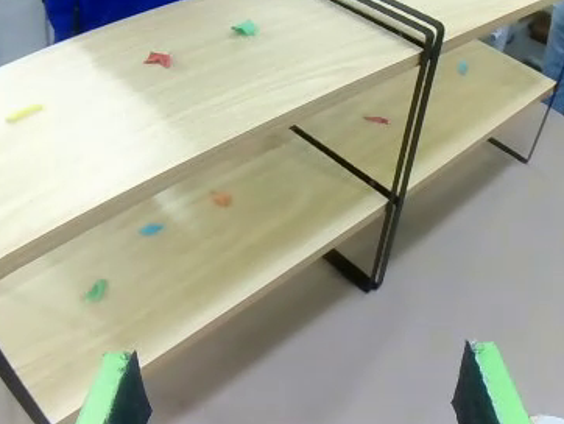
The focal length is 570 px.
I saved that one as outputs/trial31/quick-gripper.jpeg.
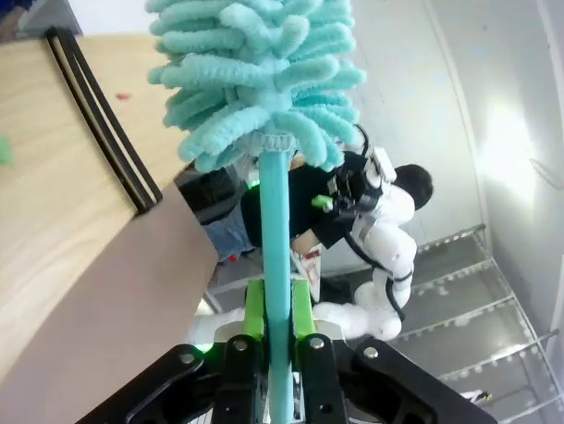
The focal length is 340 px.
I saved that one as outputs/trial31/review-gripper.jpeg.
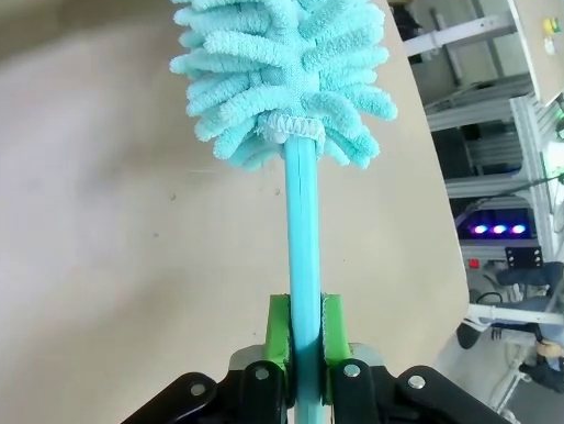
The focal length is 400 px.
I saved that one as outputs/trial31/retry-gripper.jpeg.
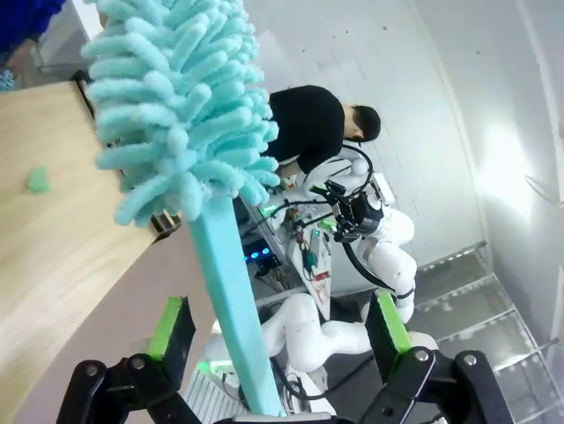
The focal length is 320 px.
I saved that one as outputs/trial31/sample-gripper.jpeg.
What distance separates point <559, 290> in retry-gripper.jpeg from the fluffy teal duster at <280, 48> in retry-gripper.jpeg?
1532 millimeters.
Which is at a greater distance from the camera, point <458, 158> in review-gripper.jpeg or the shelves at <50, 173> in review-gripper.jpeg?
Point <458, 158> in review-gripper.jpeg.
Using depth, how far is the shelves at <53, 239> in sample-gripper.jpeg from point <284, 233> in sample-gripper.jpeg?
2014 millimeters.
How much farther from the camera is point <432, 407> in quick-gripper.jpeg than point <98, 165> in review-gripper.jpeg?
322 millimeters.
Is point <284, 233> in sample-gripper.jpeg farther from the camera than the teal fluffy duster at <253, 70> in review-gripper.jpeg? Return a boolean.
True
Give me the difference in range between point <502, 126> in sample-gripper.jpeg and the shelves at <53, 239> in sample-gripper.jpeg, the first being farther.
1950 millimeters.
